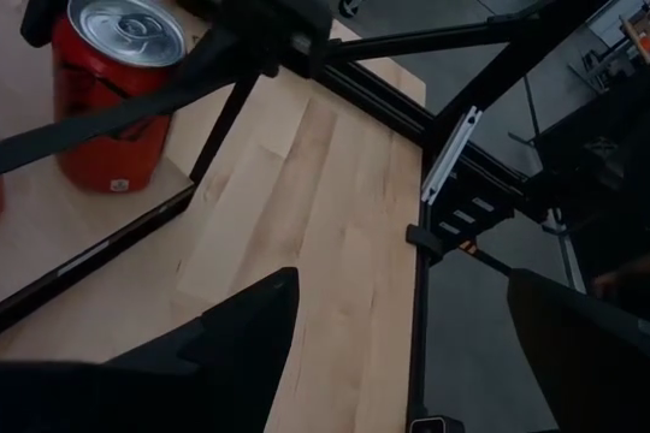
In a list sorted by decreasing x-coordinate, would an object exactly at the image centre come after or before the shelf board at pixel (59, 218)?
Before

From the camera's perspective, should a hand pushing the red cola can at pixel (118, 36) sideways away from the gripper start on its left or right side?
Right

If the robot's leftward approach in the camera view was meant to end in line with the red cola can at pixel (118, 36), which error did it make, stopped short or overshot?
Stopped short

